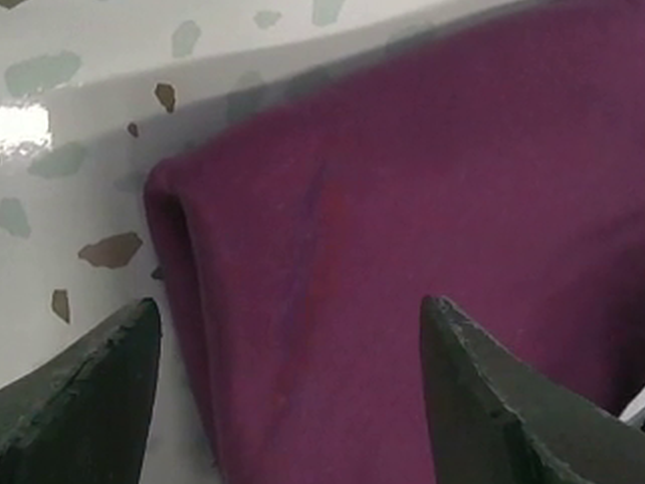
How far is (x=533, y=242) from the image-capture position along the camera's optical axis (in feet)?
1.062

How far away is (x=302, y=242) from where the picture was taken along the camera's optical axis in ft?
0.785

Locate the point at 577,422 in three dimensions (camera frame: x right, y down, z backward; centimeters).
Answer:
(2.9, 2.0, -8.9)

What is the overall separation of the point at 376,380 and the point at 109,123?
0.421ft

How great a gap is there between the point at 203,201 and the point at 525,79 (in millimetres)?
149

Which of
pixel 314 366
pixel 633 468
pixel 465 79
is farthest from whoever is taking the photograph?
pixel 465 79

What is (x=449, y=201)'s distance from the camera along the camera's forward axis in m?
0.280

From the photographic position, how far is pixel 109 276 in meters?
0.247

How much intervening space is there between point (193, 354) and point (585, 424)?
16.8cm

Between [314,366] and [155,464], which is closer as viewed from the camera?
[314,366]

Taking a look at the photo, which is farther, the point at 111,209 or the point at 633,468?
the point at 111,209

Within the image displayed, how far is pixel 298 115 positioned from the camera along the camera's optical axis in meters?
0.241

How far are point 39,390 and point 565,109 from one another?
26.1cm

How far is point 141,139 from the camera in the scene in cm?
23.6

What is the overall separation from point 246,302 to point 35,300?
0.063 m

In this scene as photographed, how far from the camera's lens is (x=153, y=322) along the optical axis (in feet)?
0.460

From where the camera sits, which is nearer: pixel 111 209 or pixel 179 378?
pixel 111 209

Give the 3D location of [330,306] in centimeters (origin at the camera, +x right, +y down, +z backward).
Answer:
(0.3, 2.0, -25.6)

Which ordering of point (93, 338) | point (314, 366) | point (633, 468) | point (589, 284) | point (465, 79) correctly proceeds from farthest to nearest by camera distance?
point (589, 284) > point (465, 79) > point (314, 366) > point (93, 338) > point (633, 468)

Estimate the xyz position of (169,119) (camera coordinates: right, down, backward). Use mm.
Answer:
(-47, -38, -240)

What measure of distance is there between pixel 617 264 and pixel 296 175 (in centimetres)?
20.5

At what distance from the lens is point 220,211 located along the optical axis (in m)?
0.214

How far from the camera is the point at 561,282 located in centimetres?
34.9
